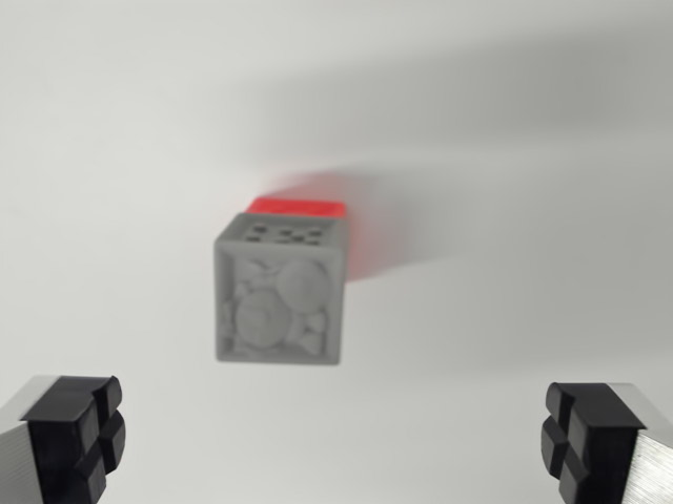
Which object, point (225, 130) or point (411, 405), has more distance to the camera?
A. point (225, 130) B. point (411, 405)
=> B
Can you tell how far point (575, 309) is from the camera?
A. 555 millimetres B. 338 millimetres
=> B
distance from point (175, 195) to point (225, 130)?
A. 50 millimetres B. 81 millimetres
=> A
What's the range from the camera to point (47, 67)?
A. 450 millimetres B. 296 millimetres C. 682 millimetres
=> B
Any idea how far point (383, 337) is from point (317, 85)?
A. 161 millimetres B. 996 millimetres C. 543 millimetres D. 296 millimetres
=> A
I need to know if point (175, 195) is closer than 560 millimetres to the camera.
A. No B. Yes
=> B
